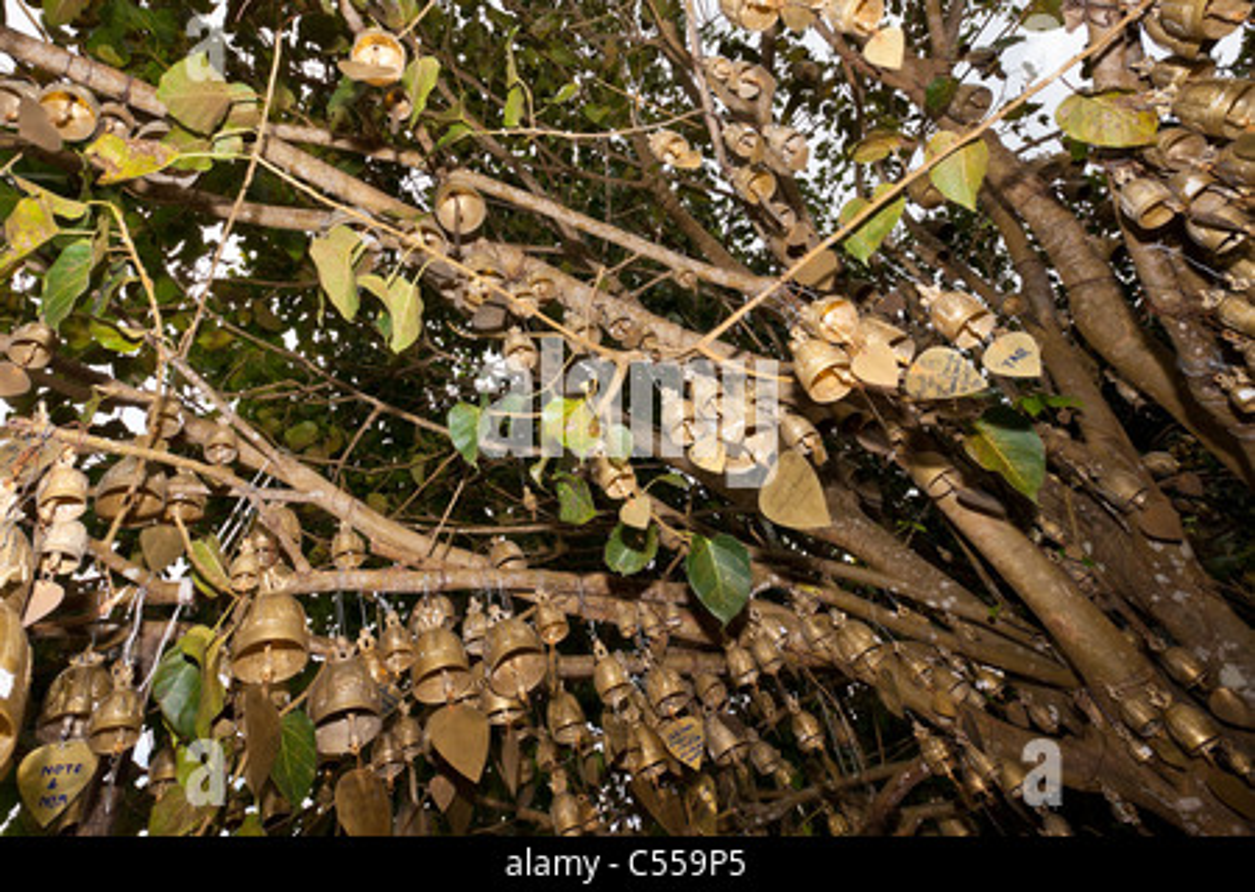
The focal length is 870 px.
[request] width of the brass bell seen at x=344, y=703?
a: 25 mm
b: 51 mm
[reply] b
[request] Estimate how far from the lens the green leaf seen at x=1108, y=118 is.
a: 2267 mm
b: 1139 mm
c: 572 mm
[reply] c
[request] Can the hand, opened 24 mm, get around the heart-shaped leaf seen at x=720, y=575?
a: Yes
b: No
[reply] b
[request] Depth of the brass bell seen at x=344, y=703 from the viewer?
a: 622 mm
b: 333 mm
[reply] a
[request] Estimate the camera's range to the heart-shaped leaf seen at x=720, y=575.
a: 730 mm
b: 342 mm
[reply] a
[request] Can u tell how long the brass bell seen at x=344, y=703 is
a: 82 mm
b: 55 mm
c: 37 mm
[reply] a
